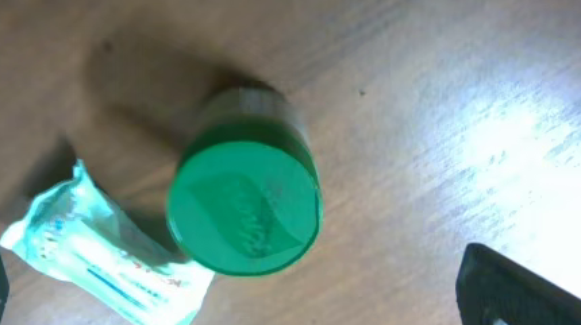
The green jar: how far in front of the fingers, along the direction the hand points? Tell me briefly.
Answer: 8 cm more.
Is the gripper pointing at the green jar tightly enough, meaning within 2 cm? (Y/N)
Answer: N.
